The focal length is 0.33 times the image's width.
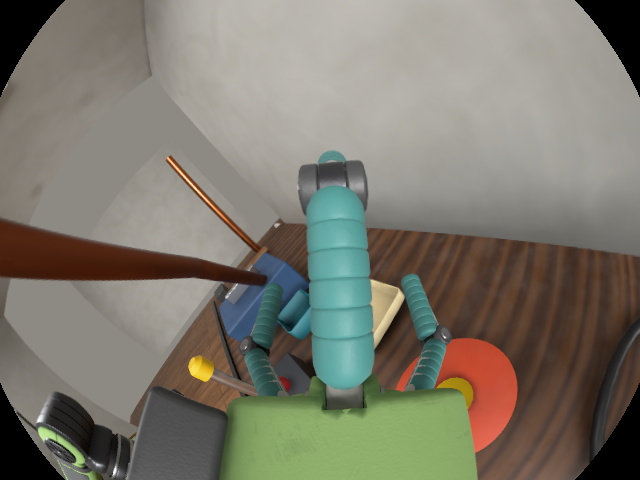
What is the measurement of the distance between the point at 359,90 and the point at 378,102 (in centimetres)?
8.7

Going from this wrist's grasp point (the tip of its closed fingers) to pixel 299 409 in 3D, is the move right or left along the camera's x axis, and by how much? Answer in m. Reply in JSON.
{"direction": "left", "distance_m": 0.017}

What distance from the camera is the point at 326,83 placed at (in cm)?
70.0

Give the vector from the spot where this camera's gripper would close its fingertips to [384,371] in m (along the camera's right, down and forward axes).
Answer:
(0.114, 0.249, 0.213)

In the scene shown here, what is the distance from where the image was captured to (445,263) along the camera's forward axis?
1.402 feet

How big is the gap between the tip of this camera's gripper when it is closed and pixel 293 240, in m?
0.936

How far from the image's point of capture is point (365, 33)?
430mm

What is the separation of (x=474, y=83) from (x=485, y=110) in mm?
90

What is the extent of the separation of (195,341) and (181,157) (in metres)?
3.897

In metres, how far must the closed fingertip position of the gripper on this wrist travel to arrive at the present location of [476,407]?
0.268

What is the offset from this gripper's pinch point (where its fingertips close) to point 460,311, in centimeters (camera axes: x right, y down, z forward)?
(25.9, 12.9, 19.7)

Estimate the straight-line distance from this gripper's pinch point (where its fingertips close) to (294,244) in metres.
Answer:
0.894

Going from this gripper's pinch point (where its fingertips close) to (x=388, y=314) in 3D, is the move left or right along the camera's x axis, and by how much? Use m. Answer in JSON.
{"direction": "right", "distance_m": 0.125}

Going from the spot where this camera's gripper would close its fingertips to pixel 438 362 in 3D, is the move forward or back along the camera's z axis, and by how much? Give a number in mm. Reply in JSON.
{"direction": "back", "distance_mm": 48}

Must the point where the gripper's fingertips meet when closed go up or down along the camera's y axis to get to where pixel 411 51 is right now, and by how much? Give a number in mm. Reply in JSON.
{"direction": "up", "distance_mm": 571}

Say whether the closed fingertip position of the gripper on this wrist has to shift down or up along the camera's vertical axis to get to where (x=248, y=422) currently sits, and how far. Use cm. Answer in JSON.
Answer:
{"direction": "down", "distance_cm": 3.2}

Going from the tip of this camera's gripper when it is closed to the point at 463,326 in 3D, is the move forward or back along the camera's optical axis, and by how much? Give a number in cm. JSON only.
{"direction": "forward", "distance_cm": 17.3}

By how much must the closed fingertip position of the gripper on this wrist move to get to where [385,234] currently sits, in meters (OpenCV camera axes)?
(0.193, -0.026, 0.510)

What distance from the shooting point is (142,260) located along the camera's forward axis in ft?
0.603

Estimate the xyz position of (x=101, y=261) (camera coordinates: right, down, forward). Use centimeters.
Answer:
(-20.0, 2.0, 11.8)
